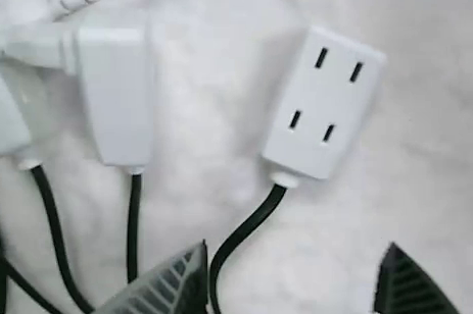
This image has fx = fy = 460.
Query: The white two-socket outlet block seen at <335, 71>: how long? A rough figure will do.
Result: ~5 centimeters
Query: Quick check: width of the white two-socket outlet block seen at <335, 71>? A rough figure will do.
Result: ~3 centimeters
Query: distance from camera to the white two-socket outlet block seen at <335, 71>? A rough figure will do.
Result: ~15 centimeters
